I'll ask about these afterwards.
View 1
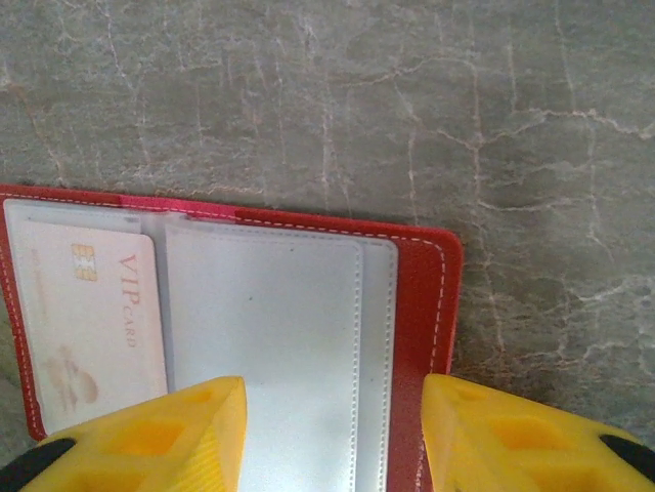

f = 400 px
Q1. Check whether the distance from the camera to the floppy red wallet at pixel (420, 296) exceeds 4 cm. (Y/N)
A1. Y.

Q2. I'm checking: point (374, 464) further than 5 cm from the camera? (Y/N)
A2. Y.

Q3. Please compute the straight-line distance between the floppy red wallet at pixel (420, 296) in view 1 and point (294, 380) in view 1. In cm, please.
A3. 4.5 cm.

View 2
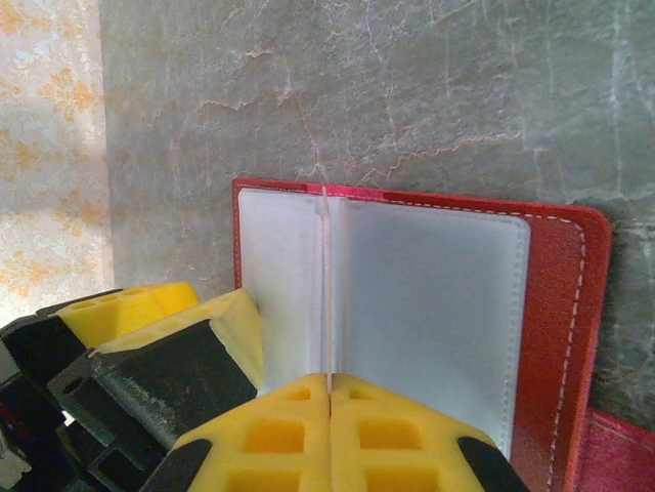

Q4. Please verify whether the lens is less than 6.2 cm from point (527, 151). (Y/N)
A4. N.

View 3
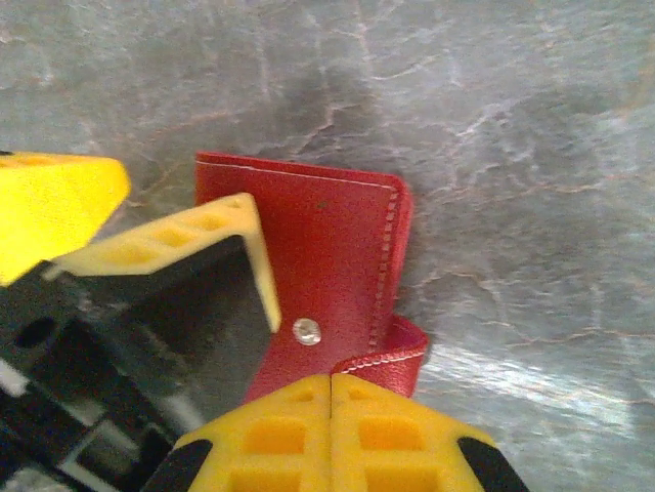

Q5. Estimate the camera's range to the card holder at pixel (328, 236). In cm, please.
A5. 11.9 cm.

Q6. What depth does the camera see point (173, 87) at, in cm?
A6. 14.9 cm.

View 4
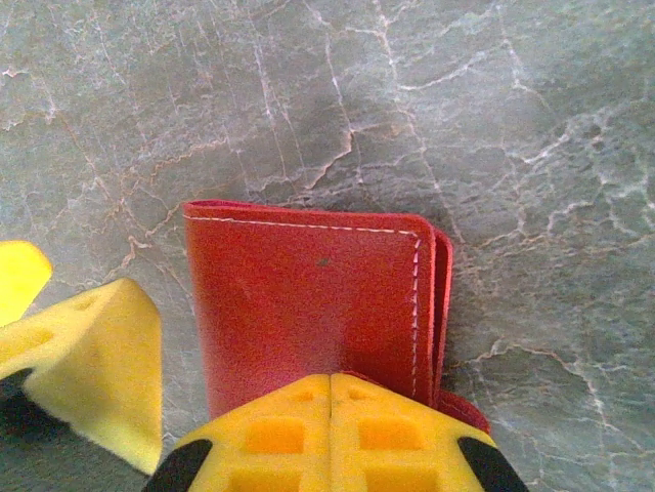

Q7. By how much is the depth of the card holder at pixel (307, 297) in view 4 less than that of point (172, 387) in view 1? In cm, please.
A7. 3.8 cm.

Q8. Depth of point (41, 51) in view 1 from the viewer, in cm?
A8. 12.3 cm.

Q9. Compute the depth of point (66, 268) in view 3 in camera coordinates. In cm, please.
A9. 7.4 cm.

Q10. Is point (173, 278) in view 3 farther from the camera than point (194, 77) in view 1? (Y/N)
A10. N.

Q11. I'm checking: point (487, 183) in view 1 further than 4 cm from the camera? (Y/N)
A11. Y.

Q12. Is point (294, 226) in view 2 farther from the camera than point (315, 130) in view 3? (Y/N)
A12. Y.

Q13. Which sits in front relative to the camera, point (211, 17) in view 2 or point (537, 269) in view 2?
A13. Point (537, 269) in view 2.

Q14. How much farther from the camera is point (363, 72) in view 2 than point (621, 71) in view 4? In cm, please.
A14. 5.9 cm.

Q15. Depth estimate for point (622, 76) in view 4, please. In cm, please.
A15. 6.6 cm.

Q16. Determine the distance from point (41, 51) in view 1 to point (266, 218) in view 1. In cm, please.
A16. 9.0 cm.

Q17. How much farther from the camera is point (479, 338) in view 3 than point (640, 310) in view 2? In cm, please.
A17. 4.7 cm.

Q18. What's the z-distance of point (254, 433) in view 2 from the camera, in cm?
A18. 7.0 cm.

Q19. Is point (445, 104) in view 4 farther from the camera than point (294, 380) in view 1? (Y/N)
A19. N.

